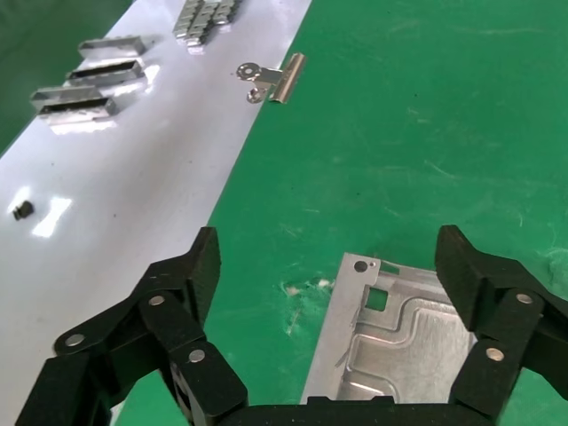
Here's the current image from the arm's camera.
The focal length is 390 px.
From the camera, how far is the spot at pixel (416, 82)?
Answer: approximately 0.363m
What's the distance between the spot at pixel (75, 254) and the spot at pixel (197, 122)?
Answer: approximately 0.238m
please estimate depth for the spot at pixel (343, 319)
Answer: approximately 0.249m
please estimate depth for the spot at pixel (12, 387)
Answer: approximately 0.385m
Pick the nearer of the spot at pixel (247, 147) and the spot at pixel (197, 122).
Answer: the spot at pixel (247, 147)
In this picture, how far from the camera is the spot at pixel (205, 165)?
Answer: approximately 0.507m
